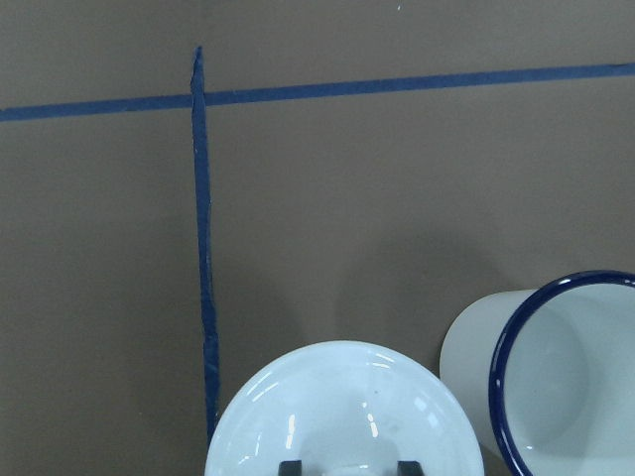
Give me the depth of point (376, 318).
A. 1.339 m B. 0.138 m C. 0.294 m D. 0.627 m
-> C
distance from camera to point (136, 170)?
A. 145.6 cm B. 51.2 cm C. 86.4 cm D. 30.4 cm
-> D
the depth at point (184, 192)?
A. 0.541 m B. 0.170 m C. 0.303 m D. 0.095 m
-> C
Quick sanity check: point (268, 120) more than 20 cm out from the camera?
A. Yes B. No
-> A
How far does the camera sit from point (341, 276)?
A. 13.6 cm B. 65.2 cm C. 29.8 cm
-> C
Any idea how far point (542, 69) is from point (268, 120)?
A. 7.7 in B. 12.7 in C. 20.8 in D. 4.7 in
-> A
